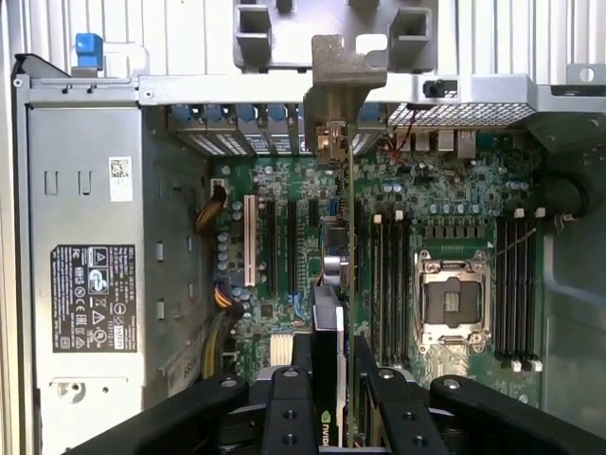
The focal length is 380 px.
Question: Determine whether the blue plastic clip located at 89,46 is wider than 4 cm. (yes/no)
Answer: no

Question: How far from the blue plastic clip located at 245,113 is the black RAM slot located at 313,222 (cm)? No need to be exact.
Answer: 14 cm

